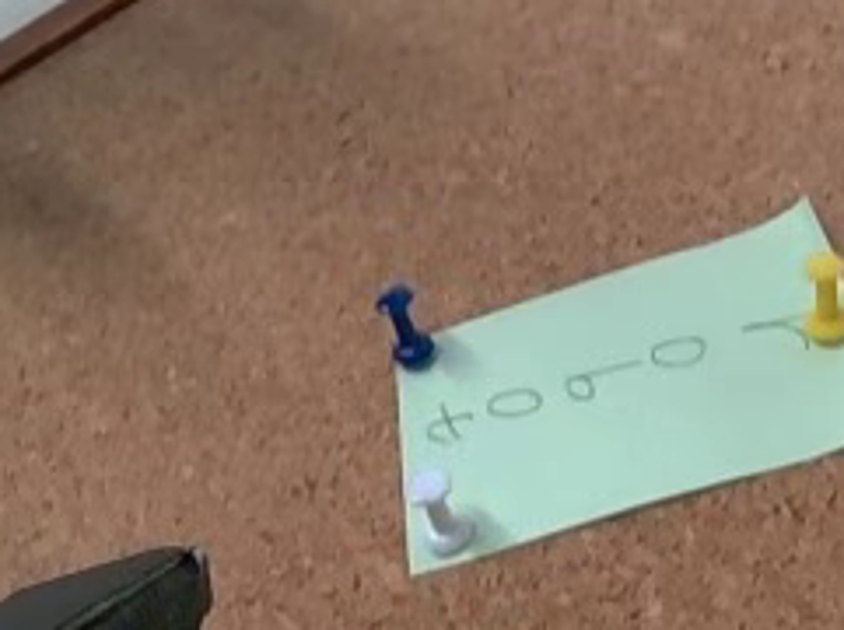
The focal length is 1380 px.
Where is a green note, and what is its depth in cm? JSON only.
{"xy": [632, 390], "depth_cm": 21.7}
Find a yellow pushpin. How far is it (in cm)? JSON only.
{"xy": [824, 323], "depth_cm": 21.1}
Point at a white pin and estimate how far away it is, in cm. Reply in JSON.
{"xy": [453, 530], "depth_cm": 20.8}
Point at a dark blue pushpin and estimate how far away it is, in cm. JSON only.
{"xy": [411, 348], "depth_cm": 23.4}
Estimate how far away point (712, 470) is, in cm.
20.2
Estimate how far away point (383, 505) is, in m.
0.219
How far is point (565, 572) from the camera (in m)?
0.199
